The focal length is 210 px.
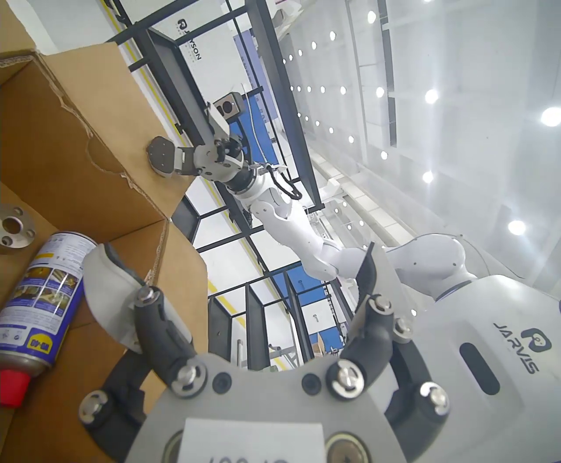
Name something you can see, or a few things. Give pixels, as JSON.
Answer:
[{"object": "metal flange", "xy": [12, 228]}]

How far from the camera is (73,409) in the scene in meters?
0.159

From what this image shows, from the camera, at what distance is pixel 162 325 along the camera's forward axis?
2.76 inches

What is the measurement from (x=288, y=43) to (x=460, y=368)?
7245 millimetres

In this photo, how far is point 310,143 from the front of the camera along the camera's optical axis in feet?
22.048

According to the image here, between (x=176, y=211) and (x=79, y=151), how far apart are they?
0.907 m

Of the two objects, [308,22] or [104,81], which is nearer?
[104,81]

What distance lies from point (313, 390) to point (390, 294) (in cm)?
6.1

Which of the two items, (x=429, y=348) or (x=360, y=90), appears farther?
(x=360, y=90)

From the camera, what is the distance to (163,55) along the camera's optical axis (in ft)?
2.112

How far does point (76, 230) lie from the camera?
28.8cm

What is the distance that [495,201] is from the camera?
366.6 centimetres

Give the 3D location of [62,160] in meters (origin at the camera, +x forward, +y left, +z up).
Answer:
(0.227, 0.239, 0.087)

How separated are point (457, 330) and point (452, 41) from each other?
504.4 centimetres

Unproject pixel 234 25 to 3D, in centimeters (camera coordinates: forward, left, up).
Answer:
(214.4, 36.3, 227.8)

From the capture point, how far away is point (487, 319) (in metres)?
0.273

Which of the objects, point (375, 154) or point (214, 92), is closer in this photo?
point (214, 92)

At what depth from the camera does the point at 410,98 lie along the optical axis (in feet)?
13.983
